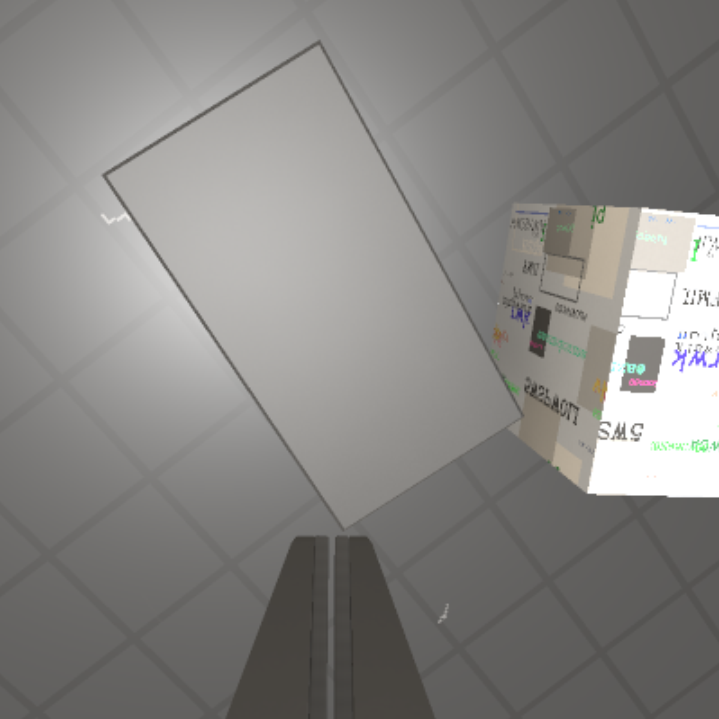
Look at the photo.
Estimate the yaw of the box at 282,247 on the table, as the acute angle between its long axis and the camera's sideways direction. 60 deg.
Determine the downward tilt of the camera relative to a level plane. 72 deg.
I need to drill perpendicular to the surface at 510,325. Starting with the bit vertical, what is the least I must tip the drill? 90 deg.
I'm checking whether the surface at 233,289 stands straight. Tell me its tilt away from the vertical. 90 deg.
